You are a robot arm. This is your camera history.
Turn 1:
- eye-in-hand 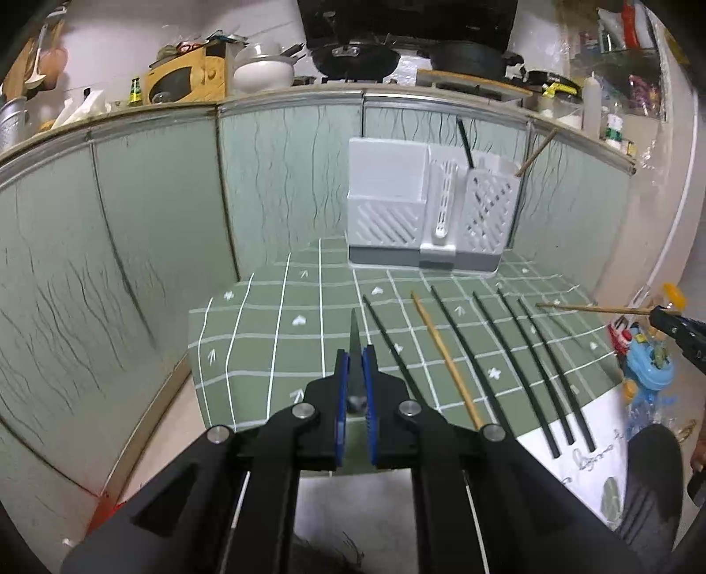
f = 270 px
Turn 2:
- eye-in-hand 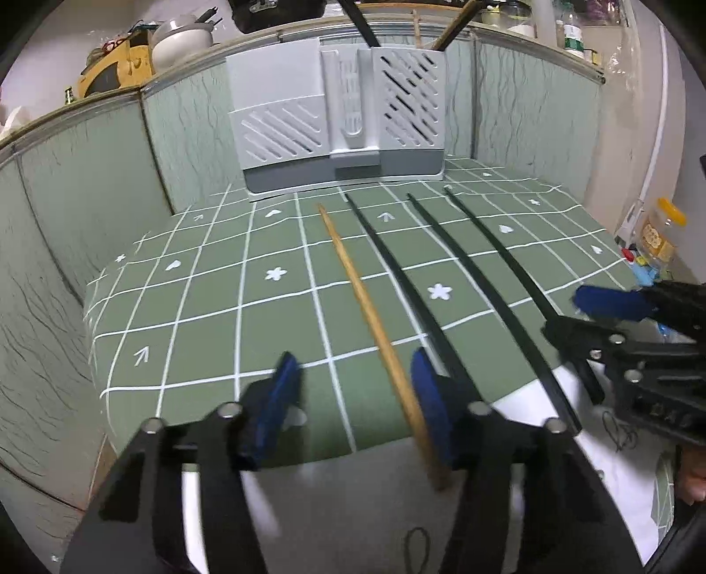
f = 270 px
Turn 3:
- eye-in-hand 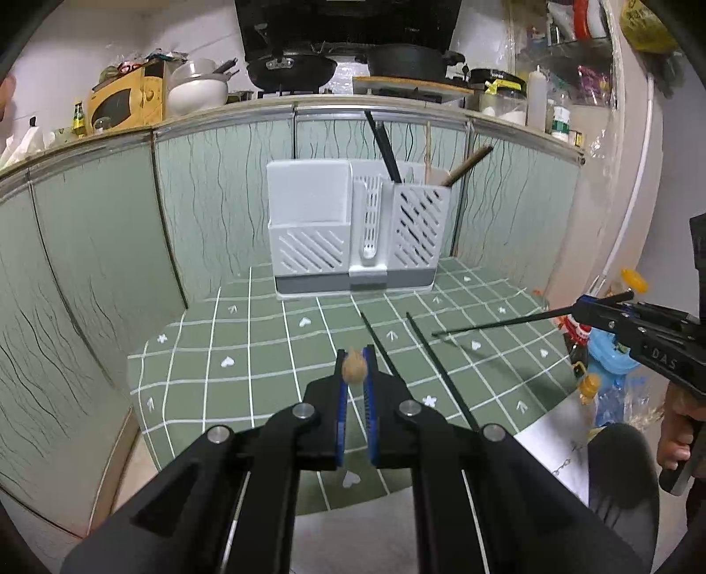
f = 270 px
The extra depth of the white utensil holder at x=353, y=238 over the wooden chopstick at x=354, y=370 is 241 millimetres.
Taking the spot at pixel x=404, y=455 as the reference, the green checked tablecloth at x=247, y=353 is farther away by 224 millimetres.
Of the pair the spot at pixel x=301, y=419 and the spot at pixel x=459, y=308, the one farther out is the spot at pixel x=459, y=308.
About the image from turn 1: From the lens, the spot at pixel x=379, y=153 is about 319 millimetres away.
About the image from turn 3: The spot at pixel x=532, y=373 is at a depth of 270 millimetres.
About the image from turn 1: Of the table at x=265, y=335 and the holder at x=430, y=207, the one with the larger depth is the holder.
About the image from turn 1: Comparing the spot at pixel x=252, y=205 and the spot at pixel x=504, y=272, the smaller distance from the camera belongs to the spot at pixel x=504, y=272.
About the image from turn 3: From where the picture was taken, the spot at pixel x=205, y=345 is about 289 millimetres away.
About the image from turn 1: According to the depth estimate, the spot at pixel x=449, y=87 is 728 millimetres from the camera.
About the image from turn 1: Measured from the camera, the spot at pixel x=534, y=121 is 485 millimetres away.
